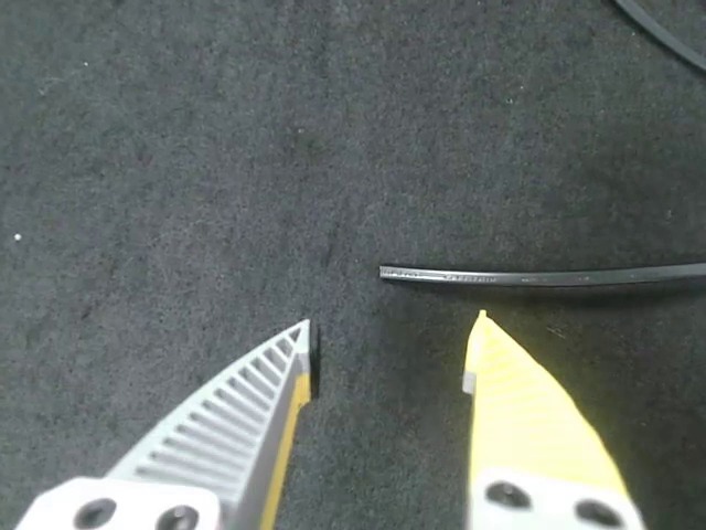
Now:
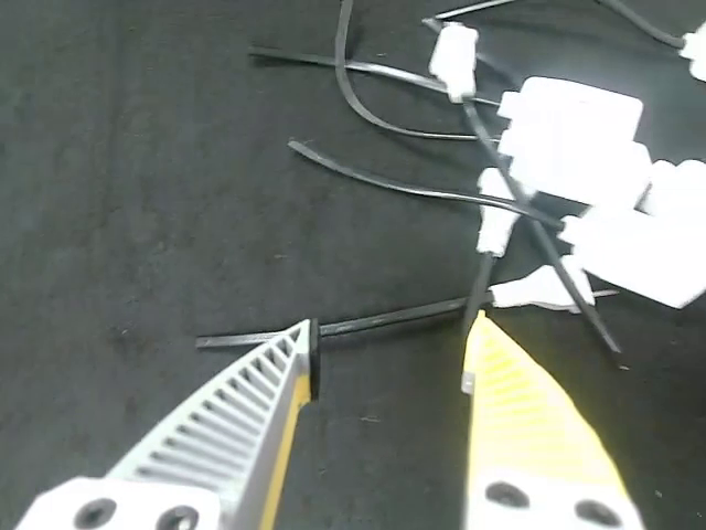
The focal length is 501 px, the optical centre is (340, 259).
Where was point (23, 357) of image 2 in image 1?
[177, 117]
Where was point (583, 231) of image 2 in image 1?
out of view
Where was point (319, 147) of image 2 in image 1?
out of view
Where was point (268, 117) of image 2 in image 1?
out of view
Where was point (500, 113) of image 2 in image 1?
out of view
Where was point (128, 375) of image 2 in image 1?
[294, 182]
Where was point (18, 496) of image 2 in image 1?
[141, 273]
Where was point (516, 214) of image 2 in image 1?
out of view
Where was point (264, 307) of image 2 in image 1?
[473, 156]
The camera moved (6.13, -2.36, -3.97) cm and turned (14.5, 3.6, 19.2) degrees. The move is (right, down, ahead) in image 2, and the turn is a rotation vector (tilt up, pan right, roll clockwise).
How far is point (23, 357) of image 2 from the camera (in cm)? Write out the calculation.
Same point in image 1: (177, 117)
Lens distortion: small
With the camera's turn undone = (177, 117) rotated by (-14.5, -3.6, -19.2) degrees = (129, 309)
Shift in x = 129 - 23 = 106 px
Pixels from centre = 129 - 340 = -211 px
Depth = (focal length * move right - pixels from centre * move ahead) / shift = (501 * 6.13 - (-211) * (-3.97)) / 106 = (3071.13 - 837.67) / 106 = 2233.46 / 106 = 21.1 cm
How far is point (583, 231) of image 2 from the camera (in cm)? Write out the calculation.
Same point in image 1: out of view, so can't triangulate
Depth by eye ≈ 20.4 cm
